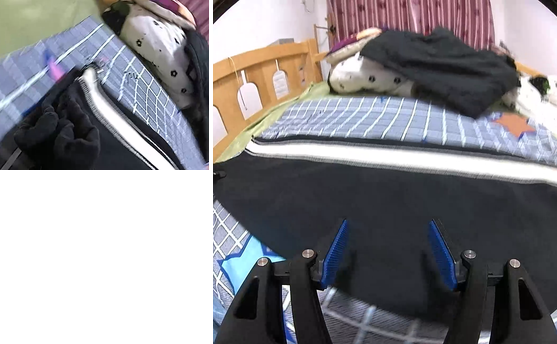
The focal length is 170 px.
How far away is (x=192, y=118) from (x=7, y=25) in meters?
0.679

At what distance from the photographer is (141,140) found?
0.247 metres

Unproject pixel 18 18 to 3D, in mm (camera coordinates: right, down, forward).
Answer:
(-139, -120, 251)

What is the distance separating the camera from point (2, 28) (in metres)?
0.203

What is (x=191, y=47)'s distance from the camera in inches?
21.21

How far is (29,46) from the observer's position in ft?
0.696

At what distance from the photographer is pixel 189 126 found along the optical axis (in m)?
0.571

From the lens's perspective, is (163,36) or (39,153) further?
(163,36)

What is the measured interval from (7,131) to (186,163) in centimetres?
44.4

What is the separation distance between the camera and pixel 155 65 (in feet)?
2.042

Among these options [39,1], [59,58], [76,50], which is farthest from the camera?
[39,1]

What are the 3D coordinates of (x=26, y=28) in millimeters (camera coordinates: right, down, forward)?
(-120, -96, 246)

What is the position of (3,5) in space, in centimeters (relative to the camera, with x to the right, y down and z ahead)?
(-16.8, -15.2, 24.3)

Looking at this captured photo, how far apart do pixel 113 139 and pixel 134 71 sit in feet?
0.913

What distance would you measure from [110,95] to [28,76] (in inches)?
4.68

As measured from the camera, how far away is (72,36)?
337 mm

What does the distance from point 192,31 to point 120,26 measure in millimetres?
308

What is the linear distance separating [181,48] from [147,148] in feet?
1.523

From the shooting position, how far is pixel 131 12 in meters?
0.621

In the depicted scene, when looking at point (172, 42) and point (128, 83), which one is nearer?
point (128, 83)

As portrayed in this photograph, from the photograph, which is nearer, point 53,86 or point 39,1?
point 53,86

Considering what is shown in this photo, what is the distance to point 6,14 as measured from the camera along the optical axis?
0.234 meters

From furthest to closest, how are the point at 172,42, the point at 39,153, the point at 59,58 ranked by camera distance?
the point at 172,42 > the point at 59,58 > the point at 39,153
